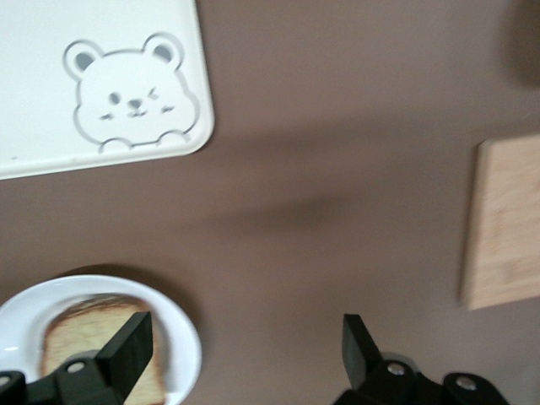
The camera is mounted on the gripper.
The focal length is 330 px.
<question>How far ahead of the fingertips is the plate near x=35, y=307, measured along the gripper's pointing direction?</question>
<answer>About 17.1 cm.</answer>
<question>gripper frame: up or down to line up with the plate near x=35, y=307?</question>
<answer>Down.</answer>
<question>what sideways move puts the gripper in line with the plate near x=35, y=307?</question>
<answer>Left by 23.7 cm.</answer>
